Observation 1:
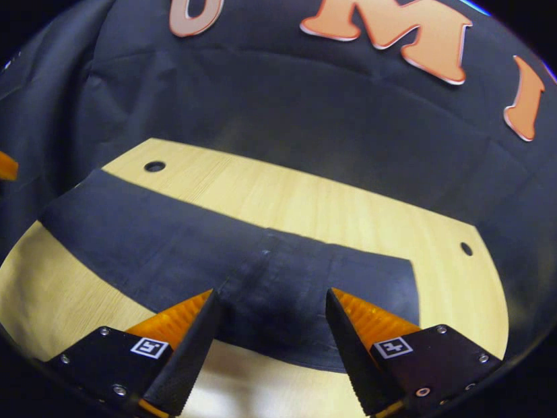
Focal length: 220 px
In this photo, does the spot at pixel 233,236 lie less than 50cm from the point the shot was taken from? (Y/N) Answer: Y.
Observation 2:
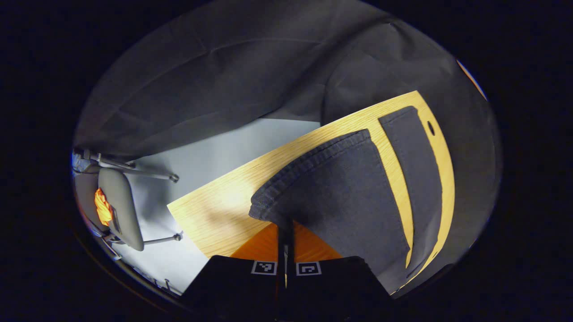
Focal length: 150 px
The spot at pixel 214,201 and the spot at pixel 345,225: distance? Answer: 15.7cm.
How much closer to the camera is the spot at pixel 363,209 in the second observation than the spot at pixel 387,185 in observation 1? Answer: 34.7cm.
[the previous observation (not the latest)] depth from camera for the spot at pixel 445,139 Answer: 36.4cm.
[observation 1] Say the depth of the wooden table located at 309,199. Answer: 47.0cm.
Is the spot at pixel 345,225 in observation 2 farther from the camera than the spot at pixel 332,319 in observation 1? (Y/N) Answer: Y.
